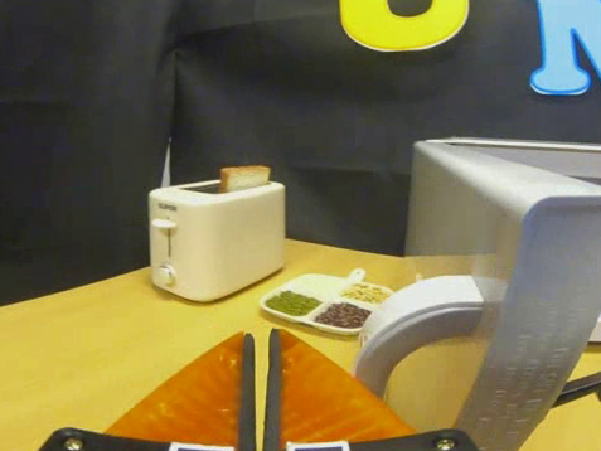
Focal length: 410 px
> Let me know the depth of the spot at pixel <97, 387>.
Around 11.9 in
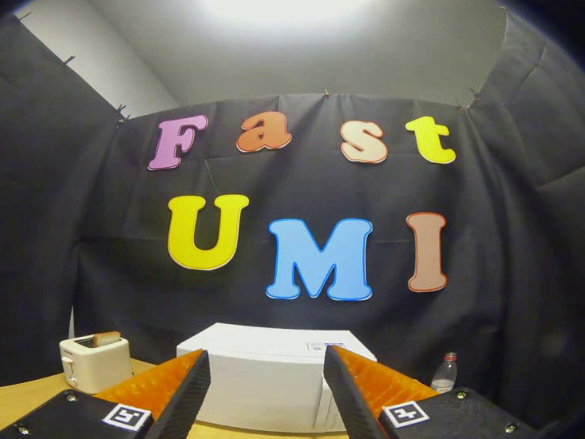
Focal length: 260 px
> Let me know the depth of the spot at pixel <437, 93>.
Around 74.1 in
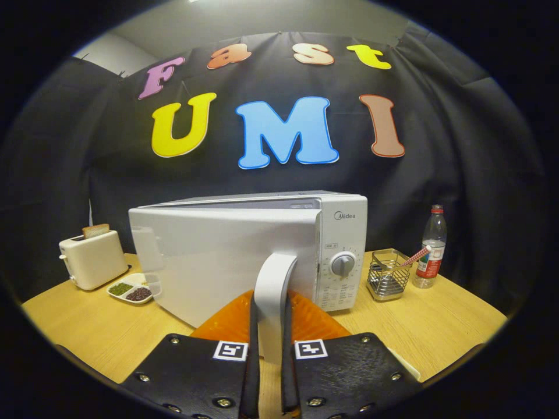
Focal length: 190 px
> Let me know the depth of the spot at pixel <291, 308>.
Around 3.9 in
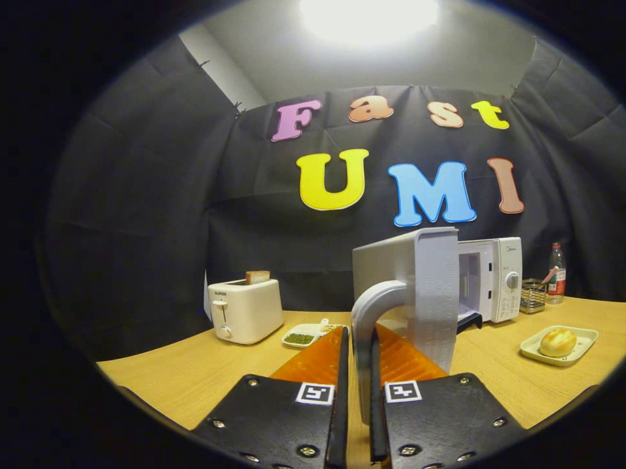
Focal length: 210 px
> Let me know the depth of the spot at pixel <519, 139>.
Around 23.9 in
